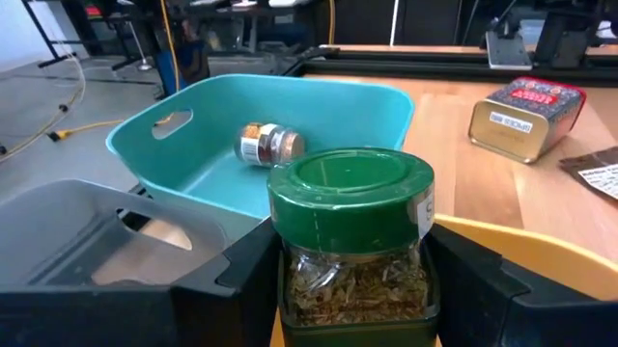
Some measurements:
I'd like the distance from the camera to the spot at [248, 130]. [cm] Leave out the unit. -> 29.7
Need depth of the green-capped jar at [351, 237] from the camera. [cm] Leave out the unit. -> 7.2
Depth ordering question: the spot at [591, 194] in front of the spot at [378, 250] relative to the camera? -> no
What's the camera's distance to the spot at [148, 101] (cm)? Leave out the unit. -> 285.3
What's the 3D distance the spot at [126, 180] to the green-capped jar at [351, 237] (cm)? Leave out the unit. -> 208.3
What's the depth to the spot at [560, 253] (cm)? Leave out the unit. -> 11.8
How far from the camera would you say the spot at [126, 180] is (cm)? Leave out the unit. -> 183.9
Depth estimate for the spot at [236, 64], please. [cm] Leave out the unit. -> 311.0
